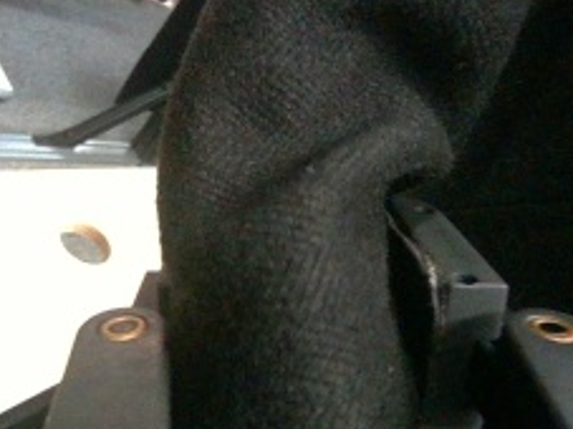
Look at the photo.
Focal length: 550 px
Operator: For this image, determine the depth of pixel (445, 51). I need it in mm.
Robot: 88 mm
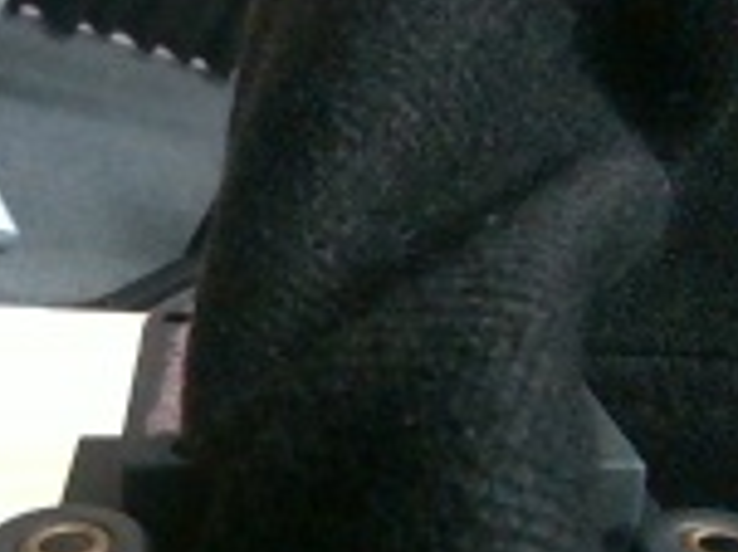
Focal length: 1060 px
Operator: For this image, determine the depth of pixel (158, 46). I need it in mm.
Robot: 2471 mm
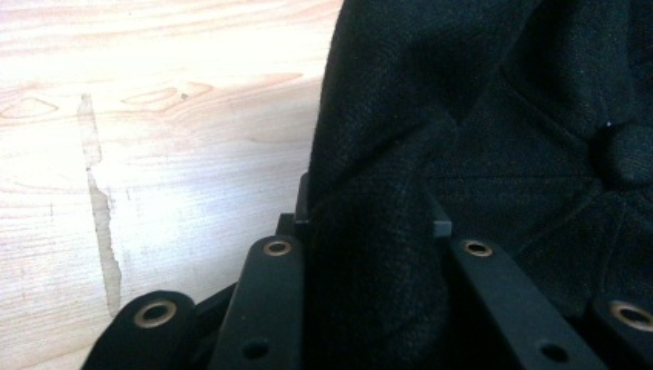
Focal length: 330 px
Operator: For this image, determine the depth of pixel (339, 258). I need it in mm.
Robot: 75 mm
